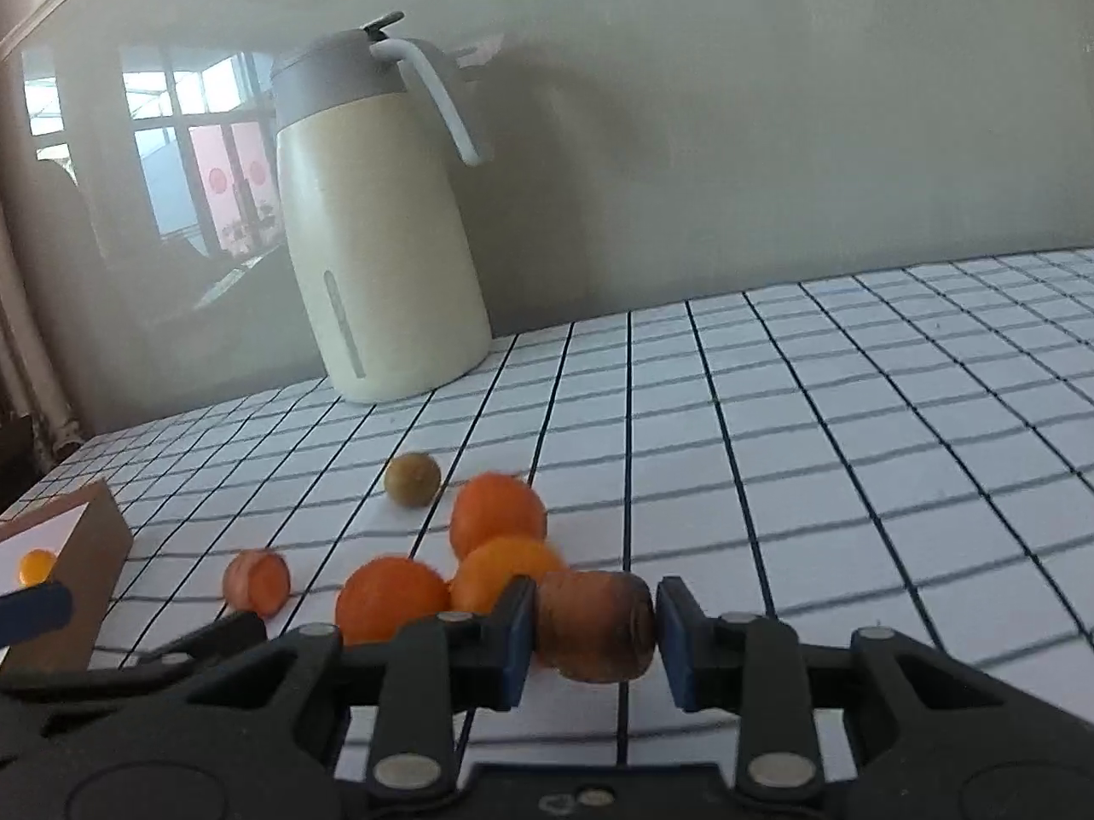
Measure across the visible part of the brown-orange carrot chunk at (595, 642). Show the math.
Real size ≈ 2.4 cm
Opposite edges: (595, 684), (597, 571)
Size in pixels = √((597 - 595)² + (684 - 571)²) = 113 px
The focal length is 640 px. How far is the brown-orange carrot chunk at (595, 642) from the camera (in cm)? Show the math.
Distance from the camera = focal length × real size / size in pixels = 640 × 2.4 / 113 = 13.6 cm
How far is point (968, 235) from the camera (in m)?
0.481
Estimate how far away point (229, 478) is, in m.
0.384
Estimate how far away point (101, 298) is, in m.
0.556
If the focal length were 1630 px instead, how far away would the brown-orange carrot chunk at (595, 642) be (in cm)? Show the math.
Distance from the camera = focal length × real size / size in pixels = 1630 × 2.4 / 113 = 34.6 cm
